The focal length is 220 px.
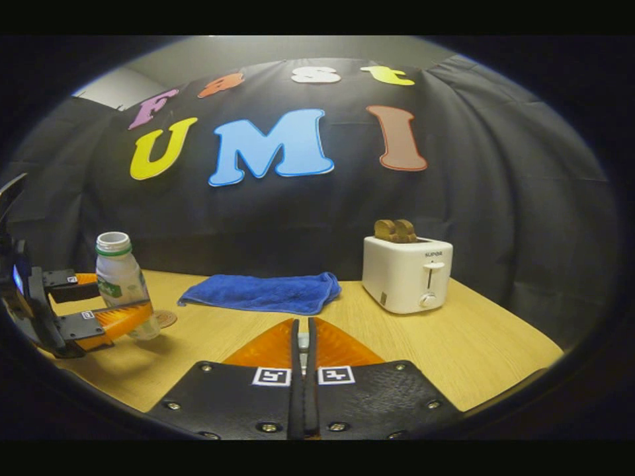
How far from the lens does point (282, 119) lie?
1.777 feet

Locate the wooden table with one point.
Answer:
(461, 350)

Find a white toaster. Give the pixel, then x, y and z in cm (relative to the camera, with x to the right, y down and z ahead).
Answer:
[407, 273], at (15.6, 6.6, 33.0)

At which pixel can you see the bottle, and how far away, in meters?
(118, 281), 0.144 meters

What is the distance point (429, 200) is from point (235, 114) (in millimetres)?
689

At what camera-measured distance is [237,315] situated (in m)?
0.368

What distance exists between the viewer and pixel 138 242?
1.969 feet

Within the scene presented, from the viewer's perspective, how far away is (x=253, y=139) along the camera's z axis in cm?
54.9

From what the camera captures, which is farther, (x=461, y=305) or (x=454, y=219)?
(x=454, y=219)

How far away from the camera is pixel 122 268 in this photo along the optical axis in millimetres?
150

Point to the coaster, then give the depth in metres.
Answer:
(167, 319), 0.305 metres

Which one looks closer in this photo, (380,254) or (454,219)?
(380,254)

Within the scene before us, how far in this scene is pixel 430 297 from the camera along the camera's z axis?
32.2cm

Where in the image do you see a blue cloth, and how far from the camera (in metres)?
(261, 292), 0.433 metres

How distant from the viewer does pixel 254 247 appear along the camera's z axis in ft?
1.936

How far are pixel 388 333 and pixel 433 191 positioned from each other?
466 mm

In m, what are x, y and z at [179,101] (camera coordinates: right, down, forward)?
(-0.561, -0.689, 0.562)

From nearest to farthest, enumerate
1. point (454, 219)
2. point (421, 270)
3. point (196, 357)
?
point (196, 357) < point (421, 270) < point (454, 219)

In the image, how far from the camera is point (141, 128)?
55.4 cm

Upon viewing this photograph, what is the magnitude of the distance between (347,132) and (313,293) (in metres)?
0.498

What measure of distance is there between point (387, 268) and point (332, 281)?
0.158m

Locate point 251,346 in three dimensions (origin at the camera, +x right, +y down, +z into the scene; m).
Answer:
(-0.033, 0.065, 0.092)
